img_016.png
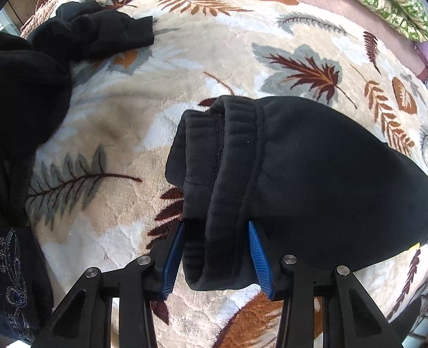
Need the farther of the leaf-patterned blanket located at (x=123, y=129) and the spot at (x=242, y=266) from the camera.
the leaf-patterned blanket located at (x=123, y=129)
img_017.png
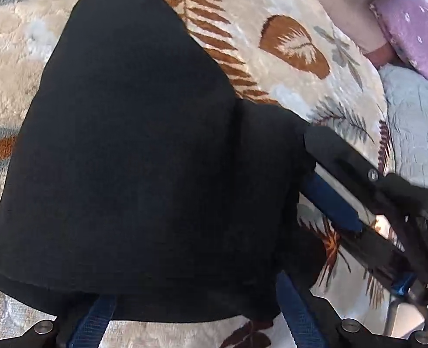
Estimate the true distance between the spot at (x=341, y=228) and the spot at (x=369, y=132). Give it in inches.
13.5 inches
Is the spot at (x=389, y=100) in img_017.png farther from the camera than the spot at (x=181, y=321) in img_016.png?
yes
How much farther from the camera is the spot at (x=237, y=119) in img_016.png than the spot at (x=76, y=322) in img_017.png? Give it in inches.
2.0 inches
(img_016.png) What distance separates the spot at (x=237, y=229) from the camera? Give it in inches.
4.5 inches
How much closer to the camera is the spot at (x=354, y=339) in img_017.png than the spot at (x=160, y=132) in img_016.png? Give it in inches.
3.5 inches
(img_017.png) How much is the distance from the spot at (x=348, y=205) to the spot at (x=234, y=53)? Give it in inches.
7.0 inches
